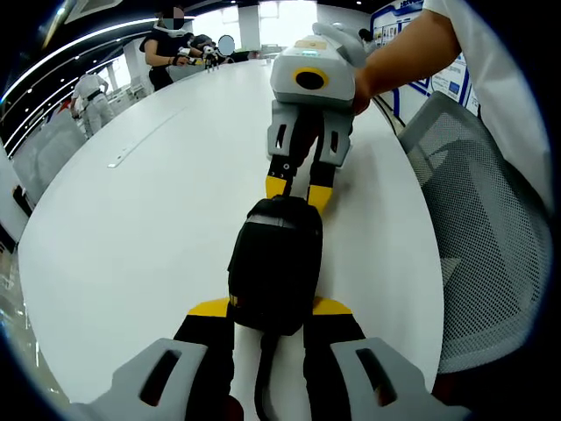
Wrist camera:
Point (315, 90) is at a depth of 12.7 cm.
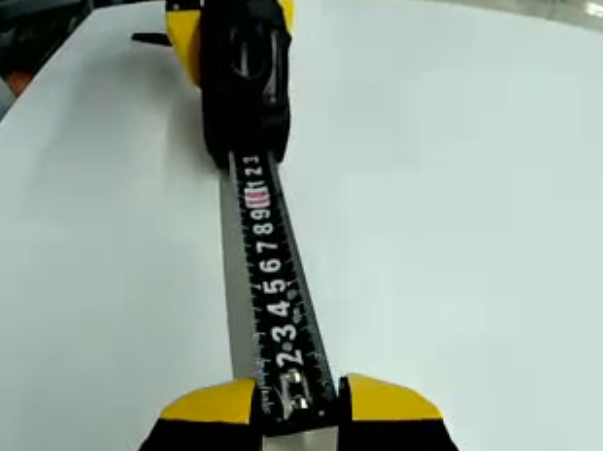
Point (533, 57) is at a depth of 38.0 cm.
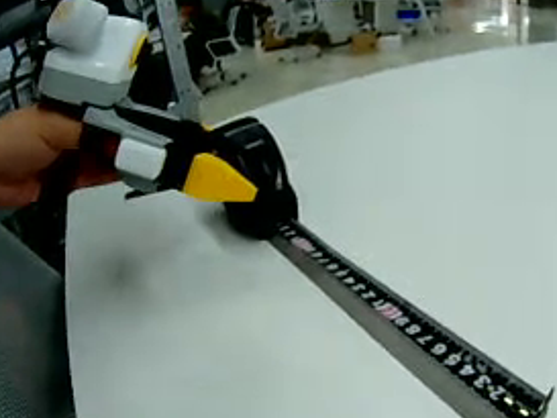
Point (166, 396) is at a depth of 22.4 cm.
